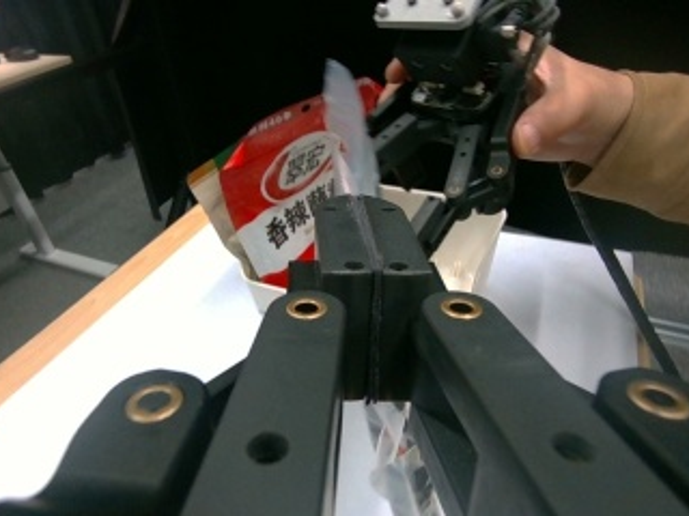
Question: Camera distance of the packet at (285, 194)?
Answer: I'd estimate 16.3 in.

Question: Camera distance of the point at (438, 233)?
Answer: I'd estimate 9.4 in.

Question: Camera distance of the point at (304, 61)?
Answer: I'd estimate 39.3 in.

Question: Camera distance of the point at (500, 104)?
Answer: I'd estimate 10.0 in.

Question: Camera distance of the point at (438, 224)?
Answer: I'd estimate 9.4 in.

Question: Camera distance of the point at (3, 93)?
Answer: I'd estimate 42.1 in.

